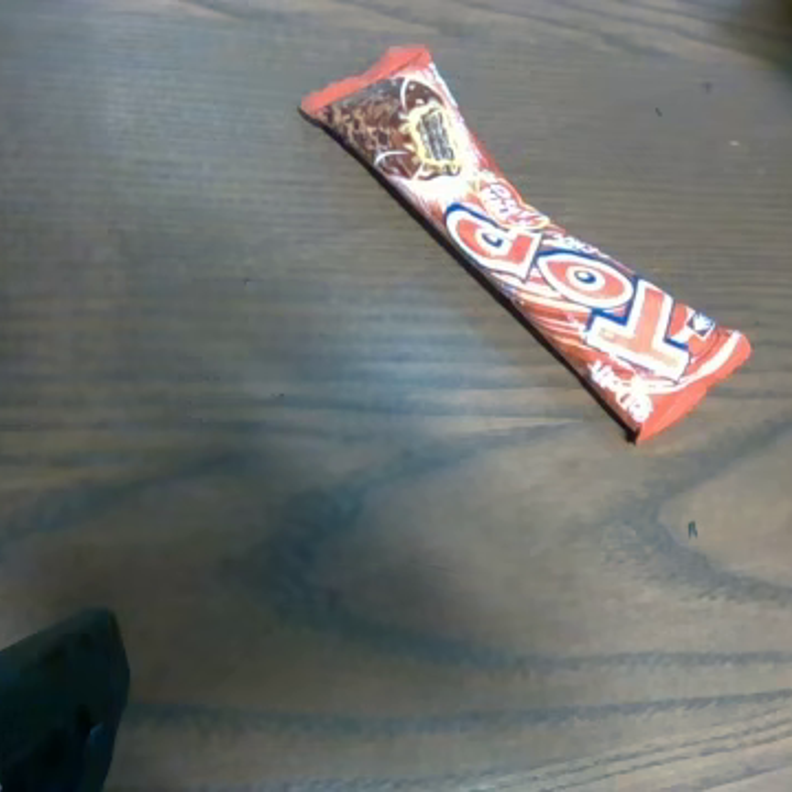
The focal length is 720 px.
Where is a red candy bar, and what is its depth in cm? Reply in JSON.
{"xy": [647, 350], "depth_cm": 23.2}
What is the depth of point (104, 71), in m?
0.246
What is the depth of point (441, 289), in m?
0.244
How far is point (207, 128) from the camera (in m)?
0.247
